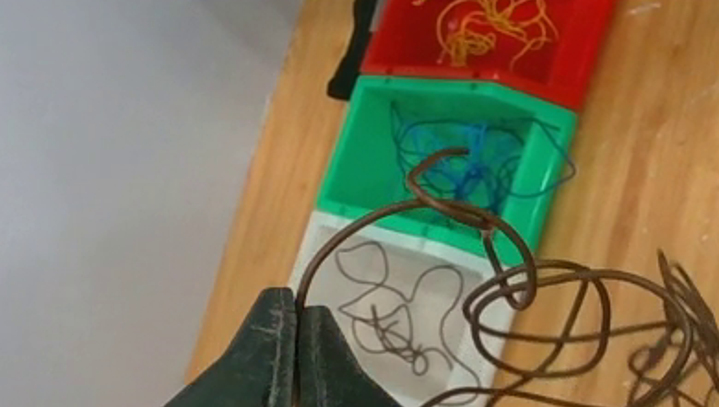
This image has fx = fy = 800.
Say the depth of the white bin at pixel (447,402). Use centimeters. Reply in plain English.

The distance between the lens and the white bin at pixel (447,402) is 56.6cm.

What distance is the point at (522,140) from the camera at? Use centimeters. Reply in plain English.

Seen from the camera, the point at (522,140) lies at a depth of 62.6cm.

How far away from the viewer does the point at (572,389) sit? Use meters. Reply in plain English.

From where the picture was taken, the point at (572,389) is about 0.557m away.

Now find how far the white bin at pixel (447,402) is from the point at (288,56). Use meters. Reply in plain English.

A string stretched from the point at (288,56) to the white bin at pixel (447,402) would measure 0.464m.

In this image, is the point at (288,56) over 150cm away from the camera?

no

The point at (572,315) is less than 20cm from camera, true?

no

